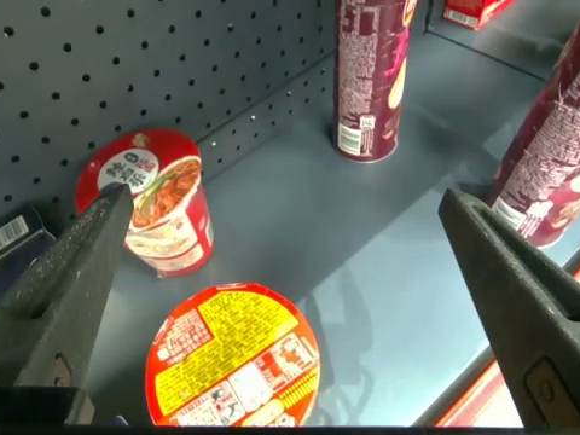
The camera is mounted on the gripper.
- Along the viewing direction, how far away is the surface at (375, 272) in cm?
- about 33.8 cm
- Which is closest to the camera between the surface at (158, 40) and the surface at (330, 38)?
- the surface at (158, 40)
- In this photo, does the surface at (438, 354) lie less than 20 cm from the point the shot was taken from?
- no
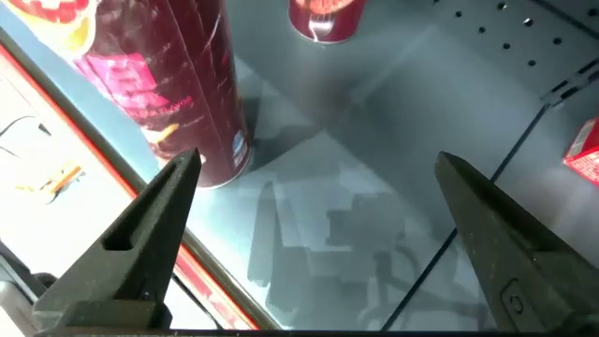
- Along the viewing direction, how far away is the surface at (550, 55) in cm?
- about 25.9 cm
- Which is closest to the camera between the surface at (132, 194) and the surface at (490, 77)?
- the surface at (132, 194)
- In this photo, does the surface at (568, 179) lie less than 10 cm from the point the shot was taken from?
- no
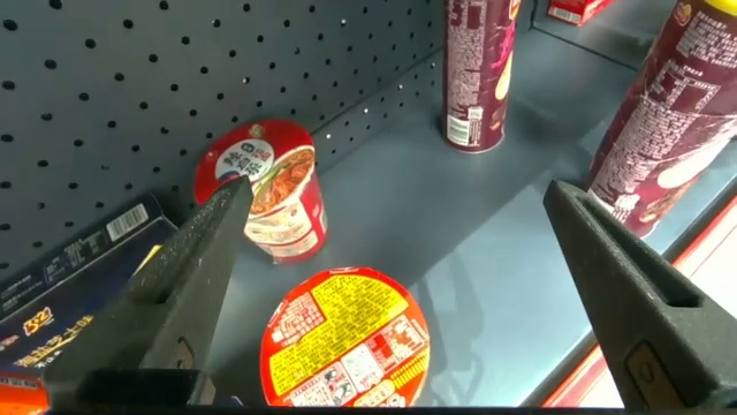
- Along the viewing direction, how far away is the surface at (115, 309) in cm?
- about 7.3 cm
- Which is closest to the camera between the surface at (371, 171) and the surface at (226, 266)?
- the surface at (226, 266)
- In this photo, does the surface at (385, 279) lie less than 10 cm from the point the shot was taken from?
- no
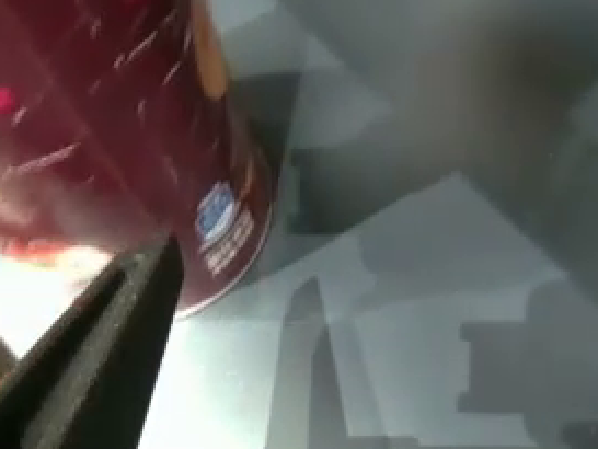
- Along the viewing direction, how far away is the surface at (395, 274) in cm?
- about 20.4 cm
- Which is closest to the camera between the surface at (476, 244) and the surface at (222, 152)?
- the surface at (222, 152)
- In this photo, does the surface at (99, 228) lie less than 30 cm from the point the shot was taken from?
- yes
